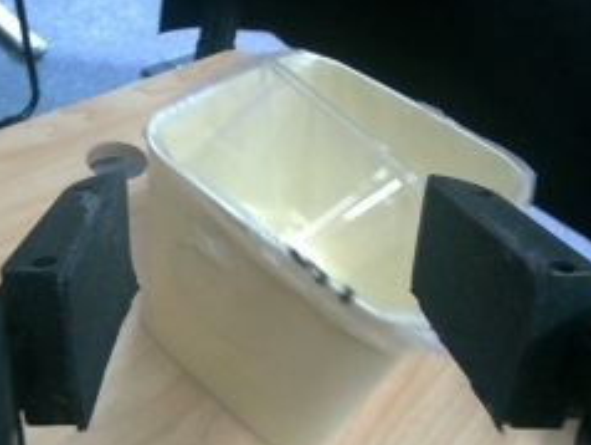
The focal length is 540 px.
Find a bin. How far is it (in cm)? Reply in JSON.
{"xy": [234, 334], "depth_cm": 26.2}
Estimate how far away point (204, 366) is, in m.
0.30
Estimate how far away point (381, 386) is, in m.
0.34
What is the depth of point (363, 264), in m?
0.37
